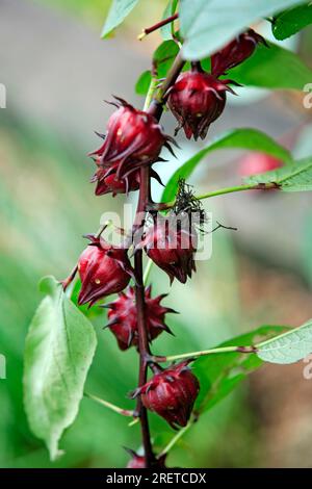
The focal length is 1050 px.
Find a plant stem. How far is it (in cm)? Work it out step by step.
Location: (143, 359)
Edge pixels: (138, 251), (147, 467)
Span in pixels = √((147 − 138)² + (467 − 251)²) = 216 px
Real span ≈ 10.4 cm
Depth = focal length × real span ÷ span in pixels = 1050 × 10.4 ÷ 216 = 50.6 cm
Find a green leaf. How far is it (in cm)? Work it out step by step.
Location: (55, 364)
Edge pixels: (51, 458), (59, 285)
Span in pixels = √((59 − 51)² + (458 − 285)²) = 173 px
Real span ≈ 8.6 cm
Depth = focal length × real span ÷ span in pixels = 1050 × 8.6 ÷ 173 = 52.2 cm
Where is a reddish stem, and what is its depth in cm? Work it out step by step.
Location: (139, 269)
Edge pixels: (146, 466), (177, 57)
Span in pixels = √((177 − 146)² + (466 − 57)²) = 410 px
Real span ≈ 18.6 cm
Depth = focal length × real span ÷ span in pixels = 1050 × 18.6 ÷ 410 = 47.6 cm
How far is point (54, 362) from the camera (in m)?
0.519
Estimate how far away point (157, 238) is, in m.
0.470
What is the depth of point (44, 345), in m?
0.529
